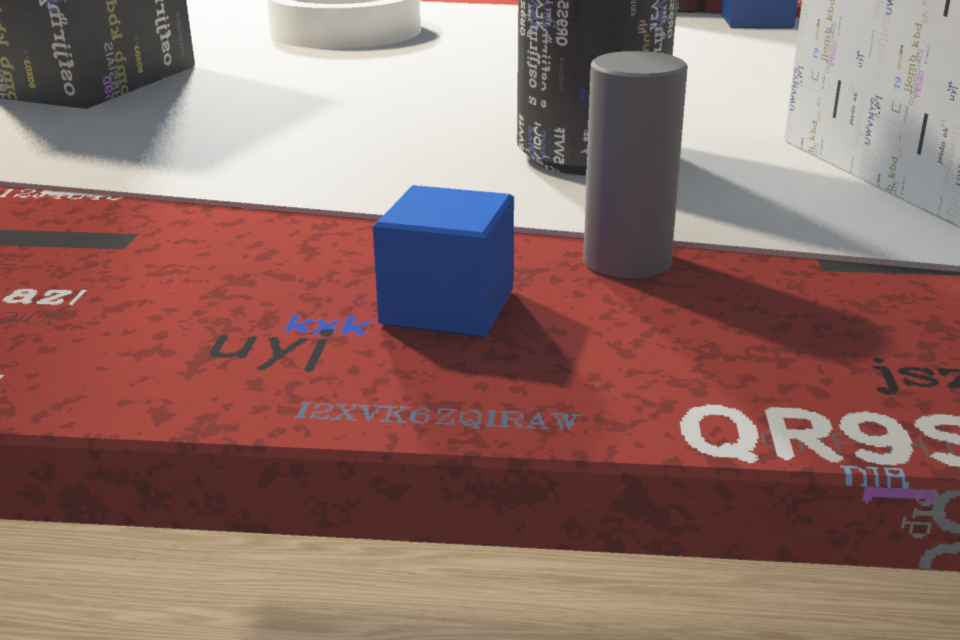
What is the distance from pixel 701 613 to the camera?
1242 mm

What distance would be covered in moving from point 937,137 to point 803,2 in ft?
0.306

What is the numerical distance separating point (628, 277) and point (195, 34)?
0.429 metres

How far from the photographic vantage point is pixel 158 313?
329 millimetres

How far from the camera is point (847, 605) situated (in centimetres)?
125.2

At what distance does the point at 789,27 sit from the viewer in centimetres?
66.9

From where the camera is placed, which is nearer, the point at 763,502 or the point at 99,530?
the point at 763,502

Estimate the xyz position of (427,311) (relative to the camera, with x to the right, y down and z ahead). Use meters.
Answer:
(-0.016, -0.003, 0.313)

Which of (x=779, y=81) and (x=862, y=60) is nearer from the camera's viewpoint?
(x=862, y=60)

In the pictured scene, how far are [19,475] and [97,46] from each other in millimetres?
311

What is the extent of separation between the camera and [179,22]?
57.6 centimetres

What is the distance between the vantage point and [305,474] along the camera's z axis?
26.4cm

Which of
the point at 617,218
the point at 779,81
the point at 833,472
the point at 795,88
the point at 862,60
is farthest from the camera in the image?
the point at 779,81

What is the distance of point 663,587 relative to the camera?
128.2 cm

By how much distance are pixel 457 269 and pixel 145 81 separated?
32.6 centimetres

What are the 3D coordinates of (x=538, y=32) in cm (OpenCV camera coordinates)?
(2.3, -11.1, 40.9)

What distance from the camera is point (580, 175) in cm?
43.1
